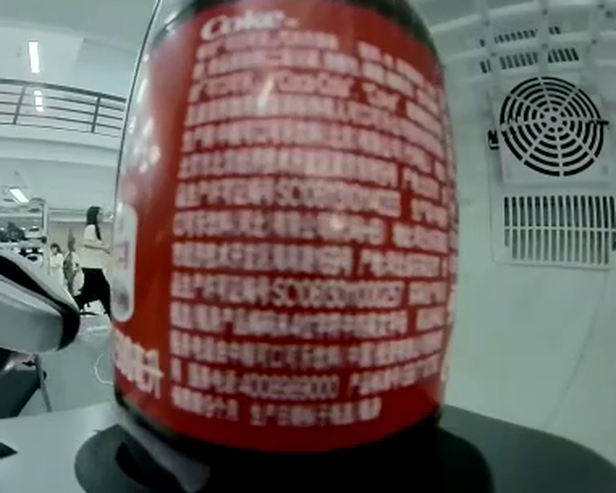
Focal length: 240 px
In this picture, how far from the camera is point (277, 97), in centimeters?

6.8

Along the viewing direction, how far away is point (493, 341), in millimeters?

161

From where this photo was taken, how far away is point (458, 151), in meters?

0.190

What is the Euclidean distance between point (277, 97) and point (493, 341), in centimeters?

21.5

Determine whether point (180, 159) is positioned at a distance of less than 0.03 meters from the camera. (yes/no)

No.

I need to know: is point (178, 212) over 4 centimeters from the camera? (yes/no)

Yes.

